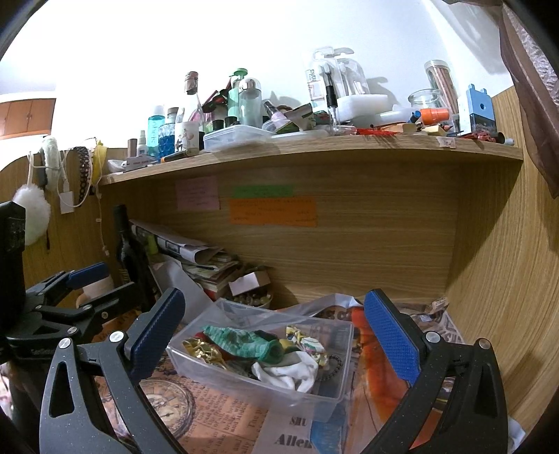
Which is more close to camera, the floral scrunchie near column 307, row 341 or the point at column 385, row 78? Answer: The floral scrunchie near column 307, row 341.
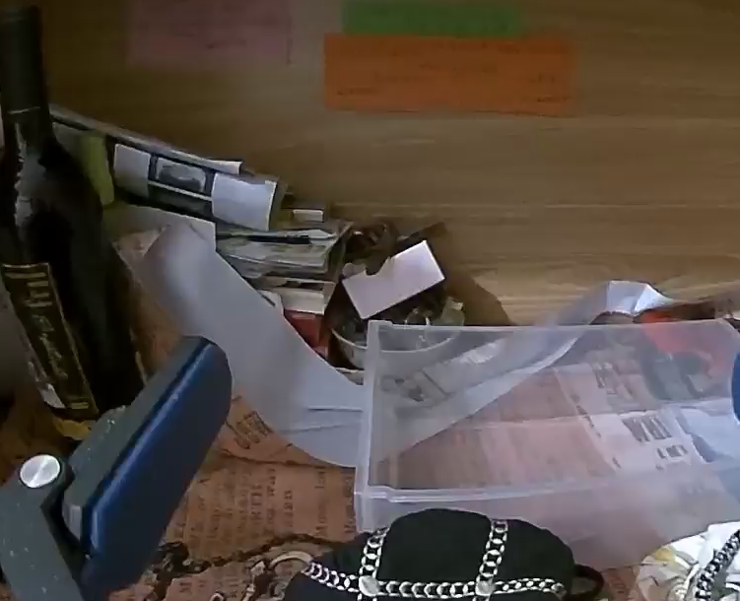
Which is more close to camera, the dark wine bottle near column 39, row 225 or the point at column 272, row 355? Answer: The dark wine bottle near column 39, row 225.
